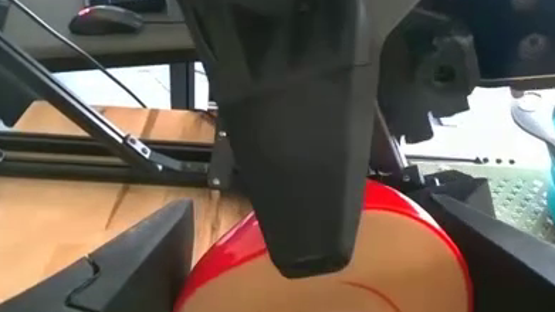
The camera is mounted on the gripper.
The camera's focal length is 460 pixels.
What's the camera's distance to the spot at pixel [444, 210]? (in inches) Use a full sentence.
Along the camera's viewing axis, the spot at pixel [444, 210] is 3.8in out.
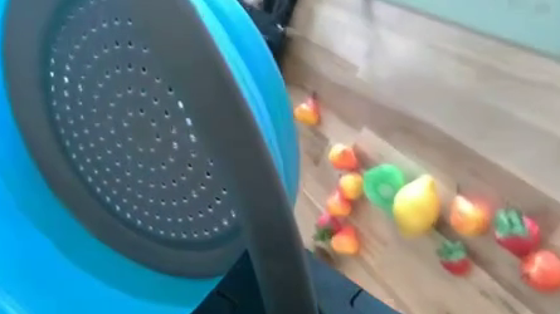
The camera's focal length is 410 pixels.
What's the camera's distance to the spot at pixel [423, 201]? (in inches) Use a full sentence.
Along the camera's viewing axis, the spot at pixel [423, 201] is 16.1in out.
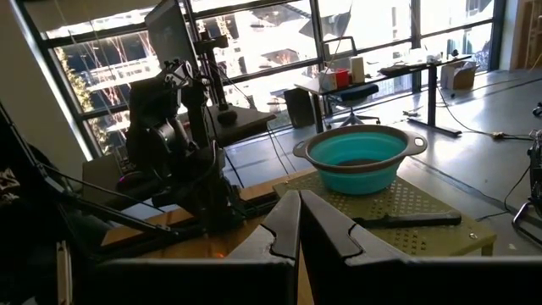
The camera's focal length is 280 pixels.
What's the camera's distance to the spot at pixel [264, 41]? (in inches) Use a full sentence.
Along the camera's viewing axis, the spot at pixel [264, 41] is 144.5in out.
